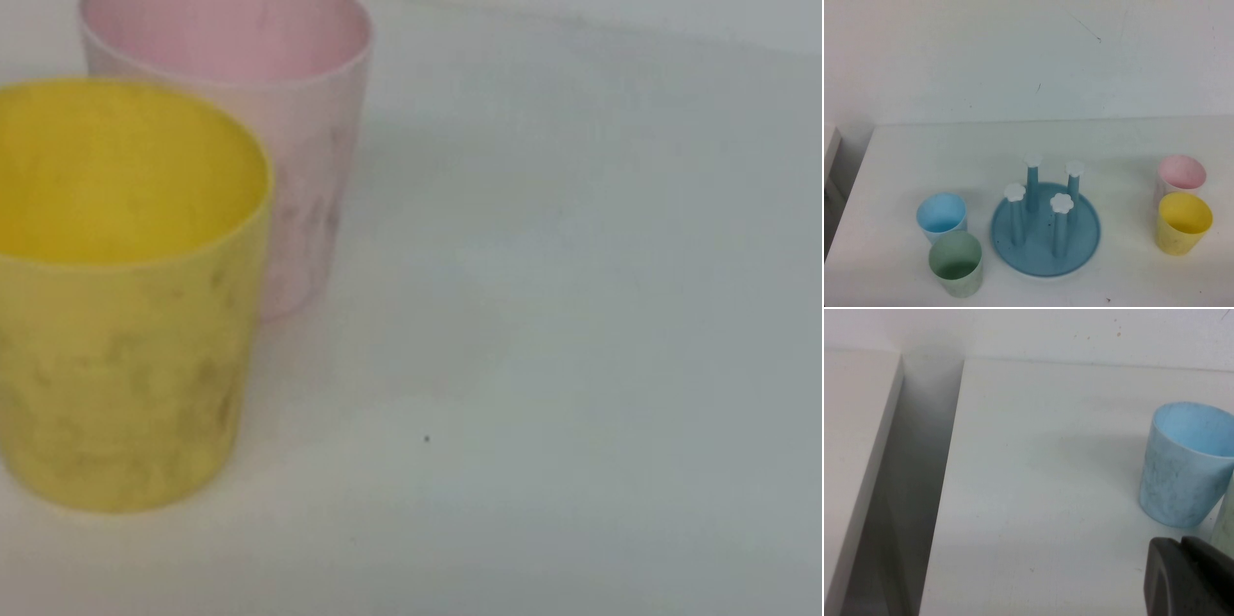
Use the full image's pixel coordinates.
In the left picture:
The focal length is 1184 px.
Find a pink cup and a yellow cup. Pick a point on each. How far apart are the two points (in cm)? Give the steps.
Pink cup: pixel (263, 102), depth ≈ 29.7 cm
Yellow cup: pixel (98, 298), depth ≈ 23.8 cm
Offset in the image plane ≈ 5.9 cm
Depth offset = 29.7 - 23.8 = 5.9 cm
Total distance = sqrt(offset in the image plane^2 + depth offset^2) = sqrt(5.9^2 + 5.9^2) = 8.3 cm
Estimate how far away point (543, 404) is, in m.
0.355
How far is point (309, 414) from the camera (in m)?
0.336
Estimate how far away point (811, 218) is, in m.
0.462
